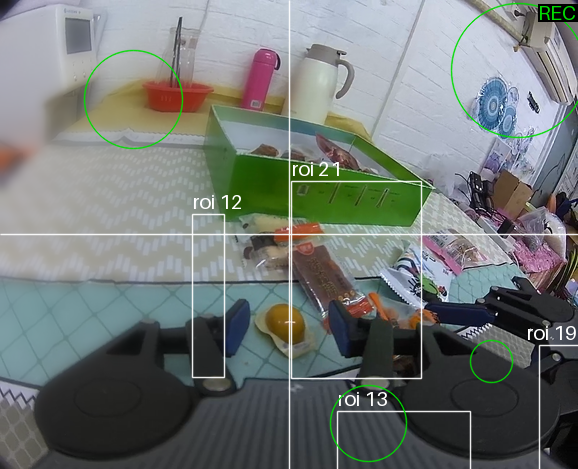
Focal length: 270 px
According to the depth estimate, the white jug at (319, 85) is 63.6 cm from the camera.
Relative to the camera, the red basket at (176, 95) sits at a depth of 48.6 cm.
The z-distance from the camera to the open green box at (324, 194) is 27.2 cm.
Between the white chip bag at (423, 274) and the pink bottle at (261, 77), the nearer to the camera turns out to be the white chip bag.
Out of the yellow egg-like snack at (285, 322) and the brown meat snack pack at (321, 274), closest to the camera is the yellow egg-like snack.
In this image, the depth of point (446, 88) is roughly 86.2 cm.
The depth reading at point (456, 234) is 34.3 cm.
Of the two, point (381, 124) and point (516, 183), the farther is point (516, 183).
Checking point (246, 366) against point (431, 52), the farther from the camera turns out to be point (431, 52).
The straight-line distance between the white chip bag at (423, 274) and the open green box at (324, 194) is 12.6 cm.
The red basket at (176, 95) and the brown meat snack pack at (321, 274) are 52.5 cm apart.
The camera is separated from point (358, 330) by 9.8 cm.
